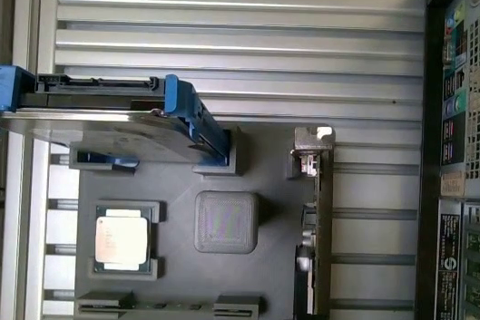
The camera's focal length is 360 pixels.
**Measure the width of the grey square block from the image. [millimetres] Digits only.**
29

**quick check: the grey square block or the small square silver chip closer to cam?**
grey square block

